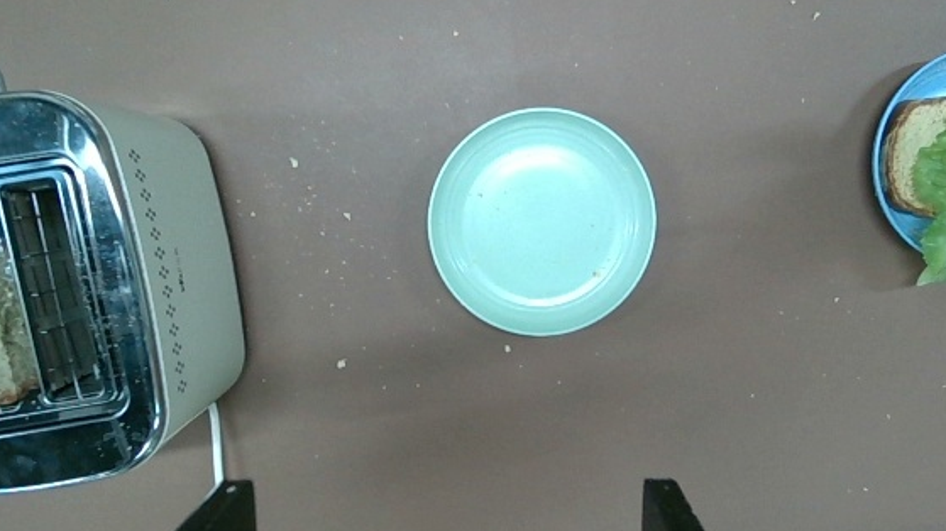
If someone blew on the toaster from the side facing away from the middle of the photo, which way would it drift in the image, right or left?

right

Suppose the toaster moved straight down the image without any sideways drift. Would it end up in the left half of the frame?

yes

